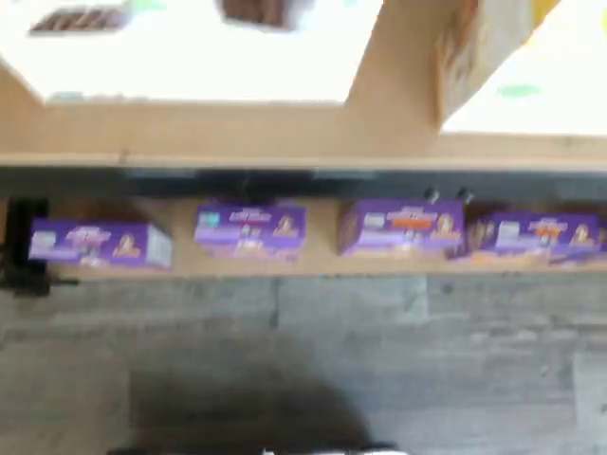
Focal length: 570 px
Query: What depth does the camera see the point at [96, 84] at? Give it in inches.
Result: Maybe 10.0 inches.
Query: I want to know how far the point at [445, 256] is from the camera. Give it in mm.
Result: About 959 millimeters from the camera.
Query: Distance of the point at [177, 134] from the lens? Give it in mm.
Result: 274 millimeters or so.
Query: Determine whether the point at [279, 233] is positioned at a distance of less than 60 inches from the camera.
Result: Yes.
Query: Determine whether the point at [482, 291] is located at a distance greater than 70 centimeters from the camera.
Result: Yes.
